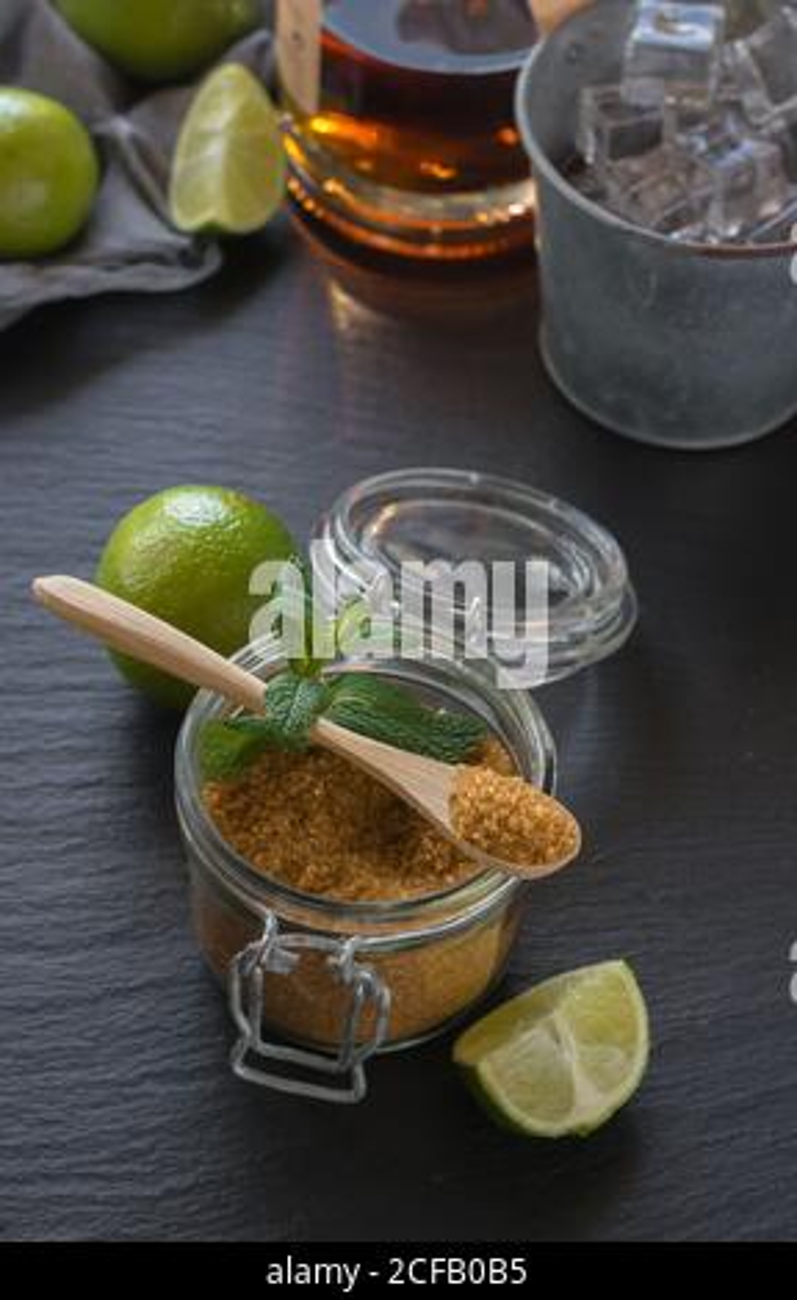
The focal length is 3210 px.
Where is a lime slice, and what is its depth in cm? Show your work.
Location: (560, 1052)
Edges: (480, 1096), (646, 1008)
Apparent size = sqrt((646 - 480)^2 + (1096 - 1008)^2) = 188 px
True size: about 4.2 cm
Distance from the camera = focal length * true size / apparent size = 3210 * 4.2 / 188 = 71.7 cm
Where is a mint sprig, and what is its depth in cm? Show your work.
Location: (341, 709)
Edges: (203, 731), (480, 720)
Apparent size = sqrt((480 - 203)^2 + (731 - 720)^2) = 277 px
True size: about 6.1 cm
Distance from the camera = focal length * true size / apparent size = 3210 * 6.1 / 277 = 70.7 cm
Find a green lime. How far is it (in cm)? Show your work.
Location: (192, 571)
Edges: (139, 687), (228, 490)
Apparent size = sqrt((228 - 139)^2 + (687 - 490)^2) = 216 px
True size: about 5.1 cm
Distance from the camera = focal length * true size / apparent size = 3210 * 5.1 / 216 = 75.8 cm
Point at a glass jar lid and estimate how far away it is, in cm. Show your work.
Location: (488, 540)
Edges: (336, 502), (635, 612)
Apparent size = sqrt((635 - 336)^2 + (612 - 502)^2) = 319 px
True size: about 8.2 cm
Distance from the camera = focal length * true size / apparent size = 3210 * 8.2 / 319 = 82.5 cm
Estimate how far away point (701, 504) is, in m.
0.854
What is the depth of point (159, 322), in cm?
88.9
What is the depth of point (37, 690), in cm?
79.2
